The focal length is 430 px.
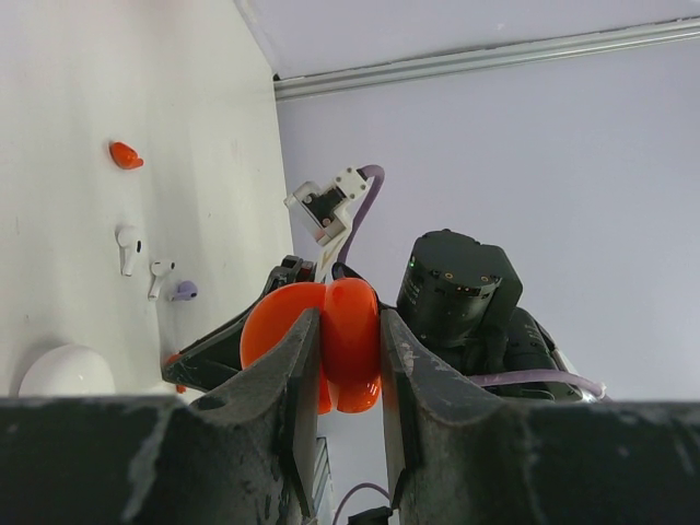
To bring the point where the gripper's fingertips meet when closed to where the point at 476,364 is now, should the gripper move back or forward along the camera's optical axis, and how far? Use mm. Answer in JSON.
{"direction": "forward", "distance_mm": 148}

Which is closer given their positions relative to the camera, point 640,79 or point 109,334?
point 109,334

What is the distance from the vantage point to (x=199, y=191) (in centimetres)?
41.4

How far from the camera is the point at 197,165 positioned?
1.366ft

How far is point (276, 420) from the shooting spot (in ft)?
0.204

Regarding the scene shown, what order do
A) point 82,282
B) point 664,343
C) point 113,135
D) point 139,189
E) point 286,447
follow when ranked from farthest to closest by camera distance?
1. point 664,343
2. point 139,189
3. point 113,135
4. point 82,282
5. point 286,447

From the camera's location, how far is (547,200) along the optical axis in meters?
0.843

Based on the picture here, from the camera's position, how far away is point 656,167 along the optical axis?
827mm

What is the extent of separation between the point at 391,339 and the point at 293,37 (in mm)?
745

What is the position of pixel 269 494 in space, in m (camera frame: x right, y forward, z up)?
(-0.013, 0.063, -0.035)

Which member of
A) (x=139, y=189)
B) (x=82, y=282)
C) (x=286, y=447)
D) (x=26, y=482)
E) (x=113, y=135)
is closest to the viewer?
(x=26, y=482)

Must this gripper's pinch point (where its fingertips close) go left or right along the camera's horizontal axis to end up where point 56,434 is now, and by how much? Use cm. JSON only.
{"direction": "left", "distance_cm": 2.1}

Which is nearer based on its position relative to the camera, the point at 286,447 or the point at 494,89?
the point at 286,447

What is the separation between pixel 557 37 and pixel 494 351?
2.619 ft

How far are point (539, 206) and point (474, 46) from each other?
0.340m

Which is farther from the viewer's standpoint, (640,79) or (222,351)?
(640,79)

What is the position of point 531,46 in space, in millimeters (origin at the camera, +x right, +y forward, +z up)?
(343, 831, 423)

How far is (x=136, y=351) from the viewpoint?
0.915ft

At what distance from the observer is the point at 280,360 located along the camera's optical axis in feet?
0.321

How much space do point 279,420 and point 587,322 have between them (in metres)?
0.905

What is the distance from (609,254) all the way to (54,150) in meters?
0.896

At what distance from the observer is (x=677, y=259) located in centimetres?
82.0

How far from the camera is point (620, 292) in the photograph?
2.716 feet

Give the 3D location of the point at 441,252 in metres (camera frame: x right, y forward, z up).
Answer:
(0.051, 0.258, 0.006)

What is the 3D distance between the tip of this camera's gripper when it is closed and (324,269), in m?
0.138

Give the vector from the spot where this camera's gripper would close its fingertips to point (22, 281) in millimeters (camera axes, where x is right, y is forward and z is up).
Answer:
(-154, 48, 10)

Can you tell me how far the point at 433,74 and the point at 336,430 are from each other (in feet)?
2.476
